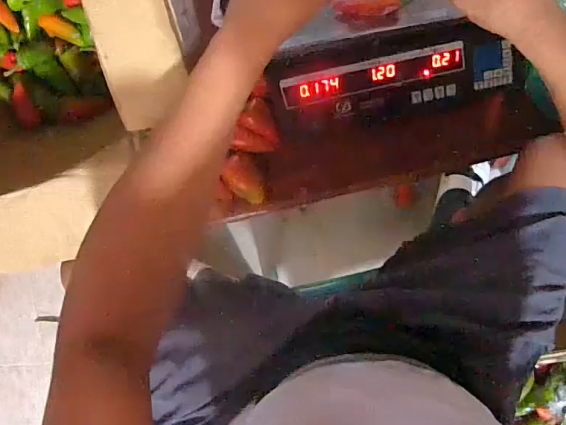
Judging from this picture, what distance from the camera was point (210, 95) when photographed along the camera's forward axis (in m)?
0.279

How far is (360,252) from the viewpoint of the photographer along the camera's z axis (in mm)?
996

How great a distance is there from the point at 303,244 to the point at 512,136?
550 mm

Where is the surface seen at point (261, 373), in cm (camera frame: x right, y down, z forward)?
(-2.5, 18.1, 49.5)

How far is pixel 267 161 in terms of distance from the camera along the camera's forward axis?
62.6 cm

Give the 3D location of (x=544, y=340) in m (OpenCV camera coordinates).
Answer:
(0.299, 0.157, 0.456)

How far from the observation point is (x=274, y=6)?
0.278 m

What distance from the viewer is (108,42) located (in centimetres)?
34.7

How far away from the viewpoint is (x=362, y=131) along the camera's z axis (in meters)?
0.598

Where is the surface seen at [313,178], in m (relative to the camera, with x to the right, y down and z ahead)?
(0.042, -0.047, 0.640)

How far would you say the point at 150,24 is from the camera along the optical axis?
32.6 centimetres

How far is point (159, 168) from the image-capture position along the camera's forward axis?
27.8cm

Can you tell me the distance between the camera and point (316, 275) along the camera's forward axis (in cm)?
100.4

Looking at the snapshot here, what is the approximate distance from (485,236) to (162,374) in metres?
0.420

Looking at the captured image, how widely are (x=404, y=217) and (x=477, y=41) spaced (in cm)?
51.5
